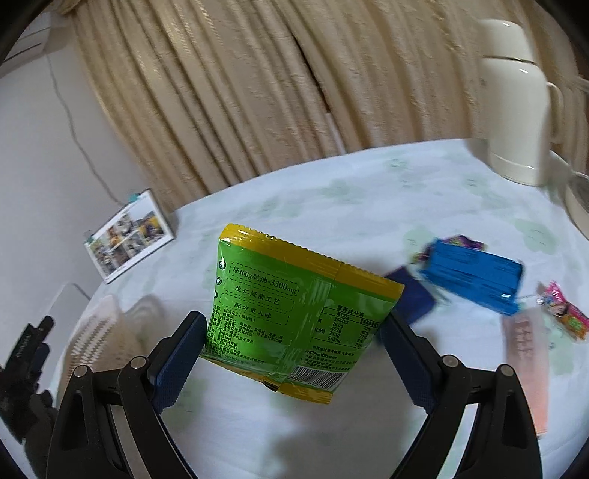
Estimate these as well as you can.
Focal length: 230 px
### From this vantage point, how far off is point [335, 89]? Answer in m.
About 0.694 m

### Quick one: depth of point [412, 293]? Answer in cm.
About 16.4 cm

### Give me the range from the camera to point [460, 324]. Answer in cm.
About 13.7 cm

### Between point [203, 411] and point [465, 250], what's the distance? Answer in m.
About 0.276 m

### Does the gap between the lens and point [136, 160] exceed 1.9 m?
Nope

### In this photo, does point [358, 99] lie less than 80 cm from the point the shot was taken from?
Yep

